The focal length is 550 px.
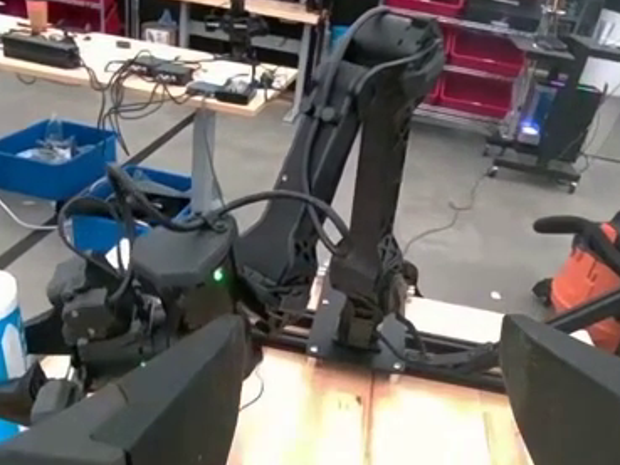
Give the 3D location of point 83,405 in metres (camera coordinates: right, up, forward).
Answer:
(-0.029, -0.022, 0.069)

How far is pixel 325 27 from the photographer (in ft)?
13.242

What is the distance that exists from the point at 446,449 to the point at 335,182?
34.1 centimetres

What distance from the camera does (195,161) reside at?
2263 millimetres

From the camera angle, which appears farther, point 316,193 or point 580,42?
point 580,42

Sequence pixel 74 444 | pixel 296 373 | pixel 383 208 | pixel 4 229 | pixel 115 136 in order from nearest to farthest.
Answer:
pixel 74 444, pixel 383 208, pixel 296 373, pixel 4 229, pixel 115 136

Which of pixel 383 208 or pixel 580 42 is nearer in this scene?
pixel 383 208

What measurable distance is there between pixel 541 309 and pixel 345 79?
7.515ft

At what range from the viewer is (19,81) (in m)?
3.749

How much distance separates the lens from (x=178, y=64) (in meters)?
2.080

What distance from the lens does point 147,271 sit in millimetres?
365

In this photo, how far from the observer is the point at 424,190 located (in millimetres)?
3464

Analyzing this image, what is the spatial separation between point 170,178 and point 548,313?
6.060 ft

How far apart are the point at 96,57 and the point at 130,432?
2.254 metres

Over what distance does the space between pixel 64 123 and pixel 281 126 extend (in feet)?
5.237

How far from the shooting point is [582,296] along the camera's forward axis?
2.043m

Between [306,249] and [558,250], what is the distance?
286.8 centimetres

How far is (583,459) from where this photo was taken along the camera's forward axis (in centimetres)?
7.6

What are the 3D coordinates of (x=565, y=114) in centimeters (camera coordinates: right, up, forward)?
(178.4, 82.1, 375.3)

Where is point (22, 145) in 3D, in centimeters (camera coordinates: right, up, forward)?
(-145.2, 44.1, 279.6)

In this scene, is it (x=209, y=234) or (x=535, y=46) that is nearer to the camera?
(x=209, y=234)

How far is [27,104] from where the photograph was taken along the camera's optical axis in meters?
3.399

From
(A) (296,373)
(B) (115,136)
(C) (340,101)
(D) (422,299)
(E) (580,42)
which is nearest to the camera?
(C) (340,101)
